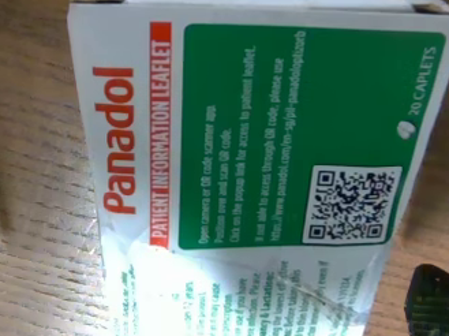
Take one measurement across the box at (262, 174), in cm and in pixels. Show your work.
Physical size ≈ 4.8 cm
Edges: (93, 174), (415, 174)
Apparent size = 415 - 93 = 322 px
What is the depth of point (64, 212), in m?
0.106
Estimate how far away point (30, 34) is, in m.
0.088
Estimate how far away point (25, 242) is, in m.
0.110
